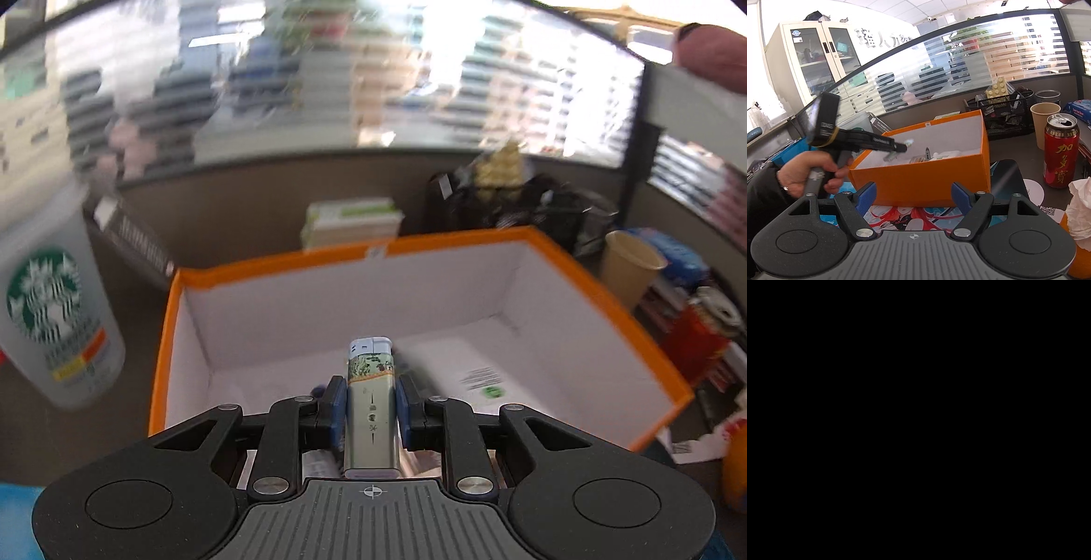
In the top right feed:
Out of the spot at (886, 71) and the anime-print mat at pixel (910, 217), closest to the camera is the anime-print mat at pixel (910, 217).
The z-distance from the camera to the spot at (892, 192) is 300 mm.
Checking the spot at (791, 200) against the spot at (993, 99), the farther from the camera turns out to be the spot at (993, 99).
The spot at (1029, 189) is at a depth of 236 mm.
The z-distance from the camera to the spot at (1045, 188) is 218 mm.
